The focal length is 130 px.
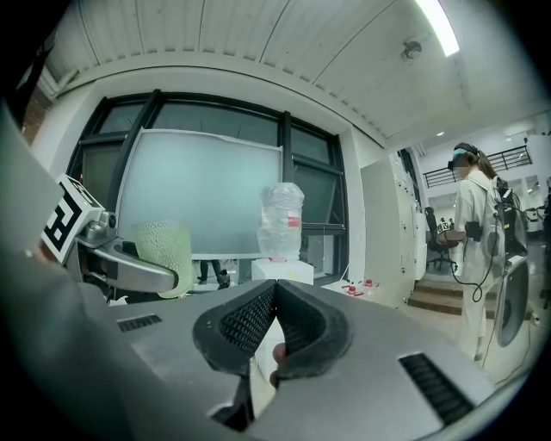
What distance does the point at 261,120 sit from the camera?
1.522 m

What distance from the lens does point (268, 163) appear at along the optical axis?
1.423 metres

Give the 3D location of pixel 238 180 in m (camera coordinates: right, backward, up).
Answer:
(-0.393, -1.278, 0.344)

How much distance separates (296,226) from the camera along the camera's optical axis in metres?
0.741

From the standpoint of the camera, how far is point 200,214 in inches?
43.90

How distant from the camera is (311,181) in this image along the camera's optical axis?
65.23 inches

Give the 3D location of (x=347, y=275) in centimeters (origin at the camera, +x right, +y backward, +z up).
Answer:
(95.3, -151.2, -82.3)

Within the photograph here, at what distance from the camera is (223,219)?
3.913ft

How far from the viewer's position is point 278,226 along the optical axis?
699 mm

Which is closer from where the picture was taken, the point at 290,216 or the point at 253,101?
the point at 290,216

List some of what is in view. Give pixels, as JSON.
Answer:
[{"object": "large window", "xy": [202, 189]}]

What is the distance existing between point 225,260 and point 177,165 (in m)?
1.097

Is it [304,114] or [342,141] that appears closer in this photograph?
[304,114]

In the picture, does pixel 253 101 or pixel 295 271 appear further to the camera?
pixel 253 101

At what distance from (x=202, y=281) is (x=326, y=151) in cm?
248.7

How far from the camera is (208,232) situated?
1131 millimetres

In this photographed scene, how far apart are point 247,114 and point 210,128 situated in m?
0.534

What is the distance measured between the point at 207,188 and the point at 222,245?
1.891 ft
